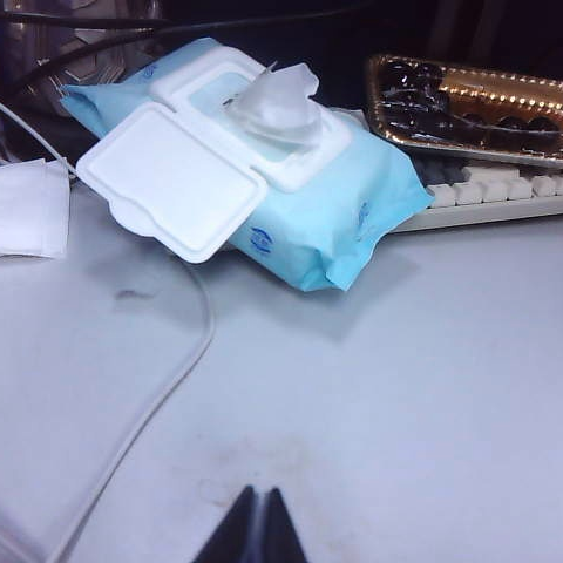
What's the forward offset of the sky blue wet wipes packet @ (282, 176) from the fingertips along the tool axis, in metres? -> Ignoring sideways offset, the sky blue wet wipes packet @ (282, 176) is ahead of the fingertips along the gripper's axis by 0.24 metres.
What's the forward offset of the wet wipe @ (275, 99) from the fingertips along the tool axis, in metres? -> Ignoring sideways offset, the wet wipe @ (275, 99) is ahead of the fingertips along the gripper's axis by 0.29 metres.
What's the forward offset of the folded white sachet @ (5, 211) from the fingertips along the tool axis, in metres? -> Ignoring sideways offset, the folded white sachet @ (5, 211) is ahead of the fingertips along the gripper's axis by 0.27 metres.
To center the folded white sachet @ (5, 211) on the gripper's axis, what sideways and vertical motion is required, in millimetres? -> Aligning the claw with the folded white sachet @ (5, 211) in the tool frame takes 202 millimetres to the left and 54 millimetres down.
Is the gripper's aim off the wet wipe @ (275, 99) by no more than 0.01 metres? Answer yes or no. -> no
